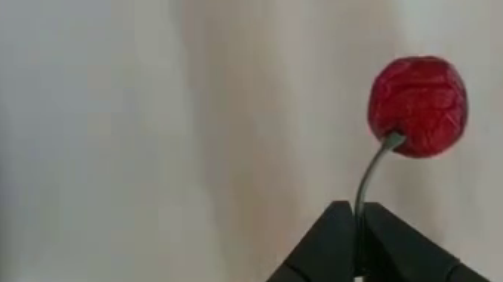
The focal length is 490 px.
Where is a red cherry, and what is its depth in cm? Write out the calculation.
Location: (416, 108)
Endpoints: (417, 56), (417, 158)
Apparent size = 158 - 56 = 102 px
Actual size ≈ 2.5 cm
Distance from the camera = focal length · actual size / apparent size = 490 · 2.5 / 102 = 12.0 cm
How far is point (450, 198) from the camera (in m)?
0.164
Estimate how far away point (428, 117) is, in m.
0.115
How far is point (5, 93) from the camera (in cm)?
15.1
